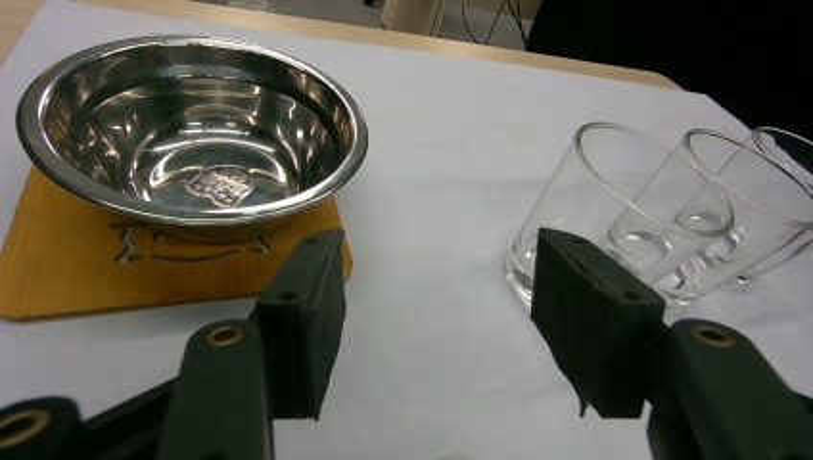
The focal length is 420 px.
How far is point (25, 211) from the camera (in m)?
0.180
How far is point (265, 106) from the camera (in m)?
0.235
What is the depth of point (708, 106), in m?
0.530
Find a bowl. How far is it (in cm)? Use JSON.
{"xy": [190, 129], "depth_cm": 22.5}
